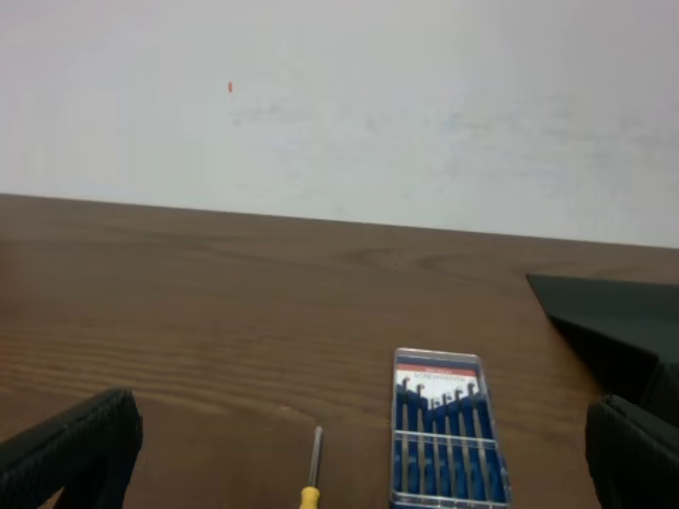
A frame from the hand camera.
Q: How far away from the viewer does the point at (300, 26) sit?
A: roughly 20.9 inches
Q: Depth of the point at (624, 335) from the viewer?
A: roughly 13.1 inches
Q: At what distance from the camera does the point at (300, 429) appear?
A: roughly 12.5 inches
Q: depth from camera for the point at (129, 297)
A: roughly 18.1 inches
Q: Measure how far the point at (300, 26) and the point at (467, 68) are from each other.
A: roughly 7.8 inches
